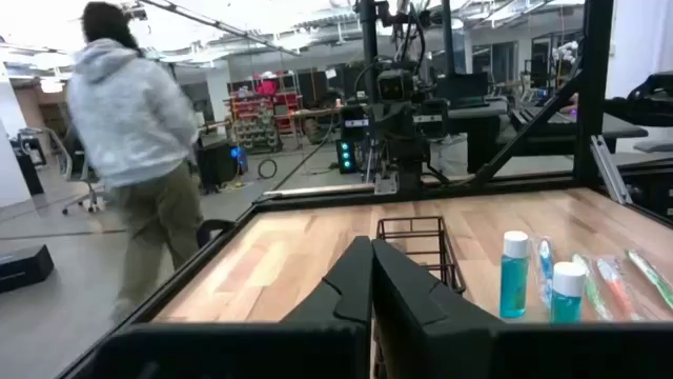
Query: Which one is more in the foreground, the surface at <481, 294> or the surface at <251, 285>?
Result: The surface at <481, 294>.
Query: Depth reading at the surface at <369, 258>, in millimeters? A rough figure will do.
Result: 89 millimetres.
Query: Checking: how far is the surface at <293, 288> from my camera right now, in millimeters? A rough figure will do.
Result: 493 millimetres.
Query: I need to know: is the surface at <638, 264> over 800 millimetres from the camera? Return a boolean.
Result: False
Query: Is the surface at <201, 38> further back in the scene than the surface at <612, 206>? Return a boolean.
Result: True
Query: how far is it the surface at <638, 264> to the surface at <251, 285>
Give it in millimeters. A rough figure will do.
Result: 520 millimetres.
Query: What's the length of the vector from the surface at <293, 288> to the surface at <612, 206>, in millimeters? A rough figure will do.
Result: 568 millimetres.
